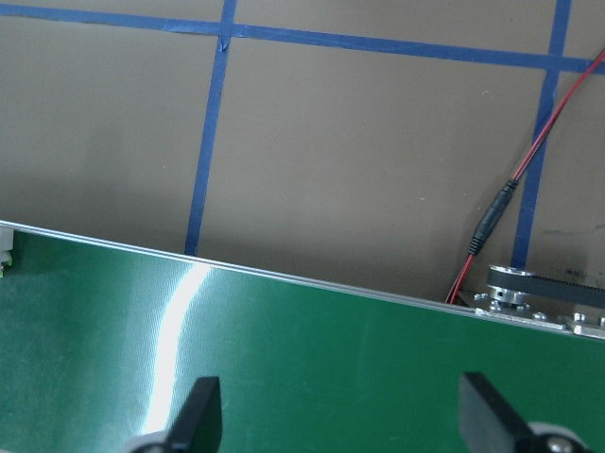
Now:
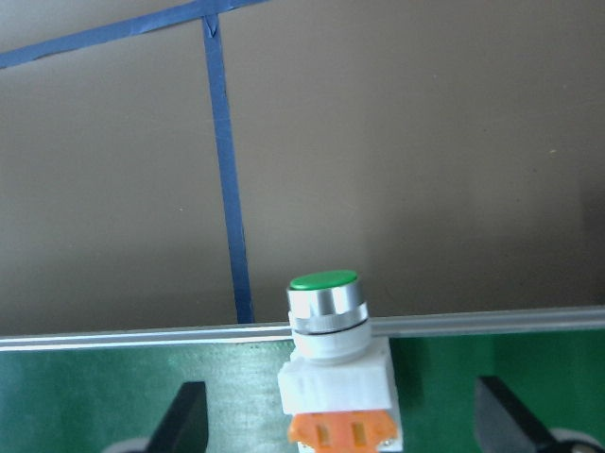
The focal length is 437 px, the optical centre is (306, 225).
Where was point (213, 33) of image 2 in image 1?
[223, 49]
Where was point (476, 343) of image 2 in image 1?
[327, 296]
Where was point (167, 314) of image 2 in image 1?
[132, 239]
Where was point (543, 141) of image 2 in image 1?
[418, 190]
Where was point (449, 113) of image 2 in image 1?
[365, 155]
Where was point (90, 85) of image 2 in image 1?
[121, 56]
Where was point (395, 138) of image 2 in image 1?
[327, 160]
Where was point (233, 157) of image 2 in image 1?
[212, 140]
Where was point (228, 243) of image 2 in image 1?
[192, 200]
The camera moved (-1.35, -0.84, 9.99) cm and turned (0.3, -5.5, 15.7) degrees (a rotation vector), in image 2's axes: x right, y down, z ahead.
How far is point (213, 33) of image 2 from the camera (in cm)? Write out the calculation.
Match in image 1: (223, 49)
Lens distortion: small
Corrected for the turn = (223, 49) rotated by (-0.3, 5.5, -15.7) degrees = (222, 78)
Disparity in y = 78 − 33 = 45 px
Pixels from centre = 78 − 225 = -147 px
Depth = (focal length × move down − pixels from centre × move ahead) / disparity = (437 × (-0.84) − (-147) × 9.99) / 45 = (-367.08 − (-1468.53)) / 45 = 1101.45 / 45 = 24.5 cm
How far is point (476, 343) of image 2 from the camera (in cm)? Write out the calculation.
Match in image 1: (327, 296)
Lens distortion: small
Corrected for the turn = (327, 296) rotated by (-0.3, 5.5, -15.7) degrees = (388, 285)
Disparity in x = 388 − 476 = -88 px
Pixels from centre = 388 − 306 = 82 px
Depth = (focal length × move right − pixels from centre × move ahead) / disparity = (437 × (-1.35) − 82 × 9.99) / (-88) = (-589.95 − 819.18) / (-88) = -1409.13 / (-88) = 16.0 cm
